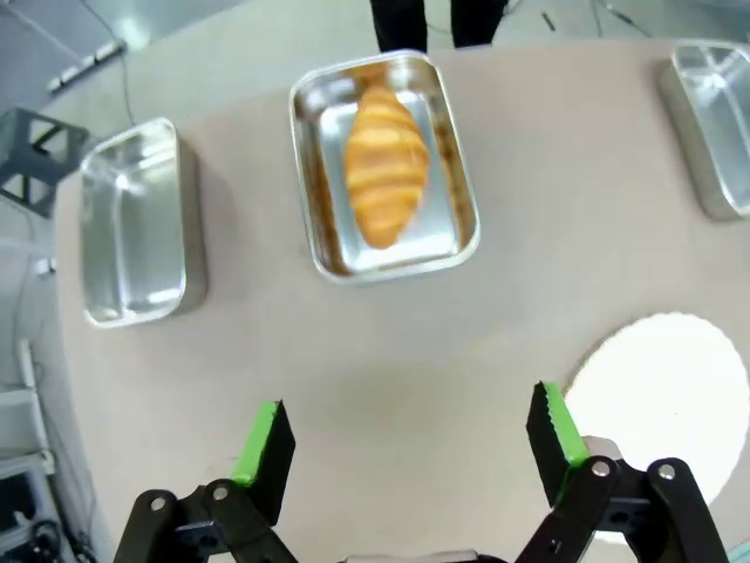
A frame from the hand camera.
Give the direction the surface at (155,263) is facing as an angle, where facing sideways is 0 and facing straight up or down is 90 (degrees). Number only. 88
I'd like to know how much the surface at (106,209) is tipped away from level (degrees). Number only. 82
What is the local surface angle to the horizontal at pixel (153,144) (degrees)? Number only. 77
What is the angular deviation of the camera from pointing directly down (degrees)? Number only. 9
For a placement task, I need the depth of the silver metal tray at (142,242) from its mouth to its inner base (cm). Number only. 5.4
